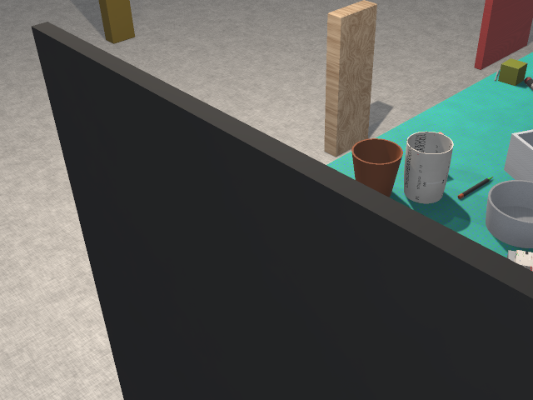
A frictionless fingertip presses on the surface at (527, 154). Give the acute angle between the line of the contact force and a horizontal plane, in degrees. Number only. 0
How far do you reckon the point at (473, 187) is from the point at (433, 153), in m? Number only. 0.091
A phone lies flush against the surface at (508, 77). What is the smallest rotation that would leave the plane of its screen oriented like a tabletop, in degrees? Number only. 90
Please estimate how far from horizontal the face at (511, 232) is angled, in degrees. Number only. 85
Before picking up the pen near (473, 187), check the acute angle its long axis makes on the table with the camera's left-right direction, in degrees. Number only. 39
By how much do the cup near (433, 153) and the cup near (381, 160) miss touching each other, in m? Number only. 0.005
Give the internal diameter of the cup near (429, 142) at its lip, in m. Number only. 0.072
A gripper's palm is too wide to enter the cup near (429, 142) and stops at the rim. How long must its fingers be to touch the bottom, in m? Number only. 0.095
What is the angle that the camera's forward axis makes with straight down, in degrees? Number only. 55
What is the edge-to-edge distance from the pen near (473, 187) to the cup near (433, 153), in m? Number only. 0.024
